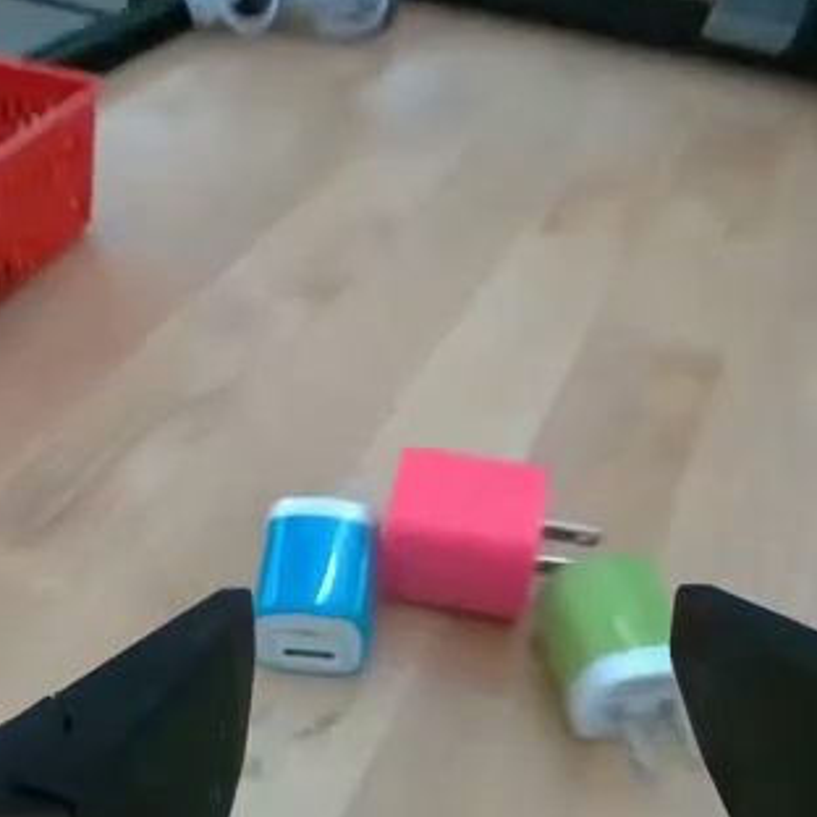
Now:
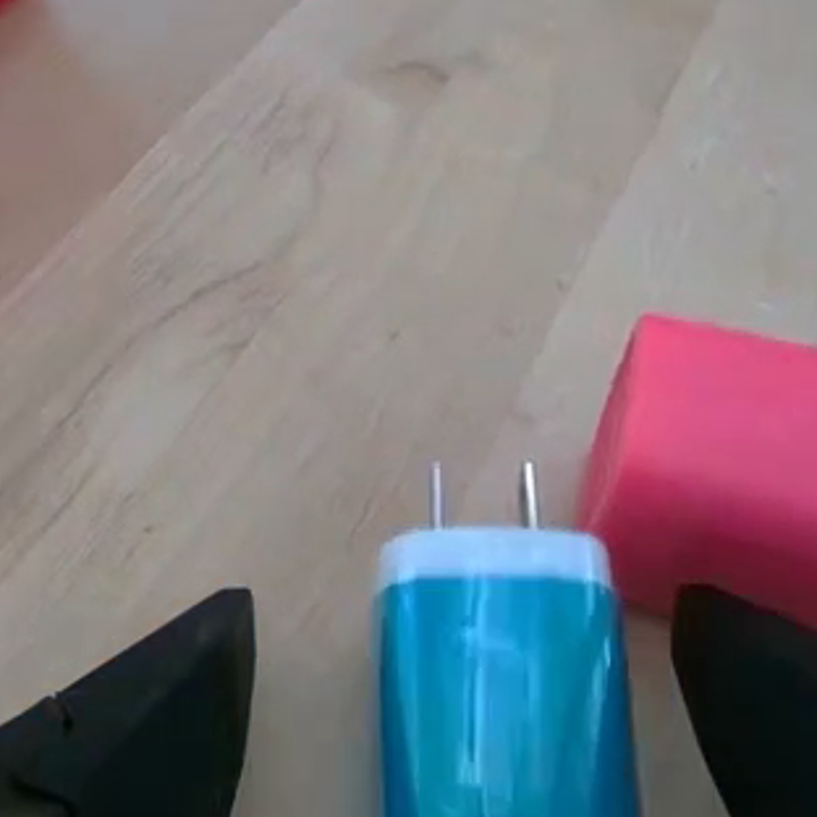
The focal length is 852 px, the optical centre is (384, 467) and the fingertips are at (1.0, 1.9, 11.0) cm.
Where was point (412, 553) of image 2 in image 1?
[286, 506]
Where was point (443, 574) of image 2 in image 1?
[299, 515]
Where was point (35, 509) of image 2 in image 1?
[89, 514]
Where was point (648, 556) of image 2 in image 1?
[397, 565]
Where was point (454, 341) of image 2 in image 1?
[325, 435]
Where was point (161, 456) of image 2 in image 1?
[158, 489]
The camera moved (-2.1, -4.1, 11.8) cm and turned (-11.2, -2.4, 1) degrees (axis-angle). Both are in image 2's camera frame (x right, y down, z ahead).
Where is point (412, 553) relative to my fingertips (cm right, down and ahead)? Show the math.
In image 1: (286, 506)
Lens distortion: small
Corrected for the turn = (286, 506) rotated by (11.2, 2.4, -1) degrees = (321, 340)
Shift in y = 340 − 553 = -213 px
Pixels from centre = 340 − 467 = -127 px
Depth = (focal length × move down − pixels from centre × move ahead) ÷ shift = (852 × (-4.1) − (-127) × 11.8) ÷ (-213) = (-3493.2 − (-1498.6)) ÷ (-213) = -1994.6 ÷ (-213) = 9.4 cm
Right of the camera = (x − centre x) × depth ÷ focal length = (412 − 384) × 9.4 ÷ 852 = 0.3 cm
Down from the camera = (y − centre y) × depth ÷ focal length = (553 − 467) × 9.4 ÷ 852 = 0.9 cm
Offset = (right, down, depth) − fingertips = (0.3, 0.9, 9.4) − (1.0, 1.9, 11.0) = (-0.7, -1.0, -1.6) cm
Between the fingers? maybe
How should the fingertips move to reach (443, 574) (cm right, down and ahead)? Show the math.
In image 1: (299, 515)
Lens distortion: small
Corrected for the turn = (299, 515) rotated by (11.2, 2.4, -1) degrees = (334, 349)
Shift in y = 349 − 574 = -225 px
Pixels from centre = 349 − 467 = -118 px
Depth = (focal length × move down − pixels from centre × move ahead) ÷ shift = (852 × (-4.1) − (-118) × 11.8) ÷ (-225) = (-3493.2 − (-1392.4)) ÷ (-225) = -2100.8 ÷ (-225) = 9.3 cm
Right of the camera = (x − centre x) × depth ÷ focal length = (443 − 384) × 9.3 ÷ 852 = 0.6 cm
Down from the camera = (y − centre y) × depth ÷ focal length = (574 − 467) × 9.3 ÷ 852 = 1.2 cm
Offset = (right, down, depth) − fingertips = (0.6, 1.2, 9.3) − (1.0, 1.9, 11.0) = (-0.4, -0.7, -1.7) cm
Between the fingers? maybe
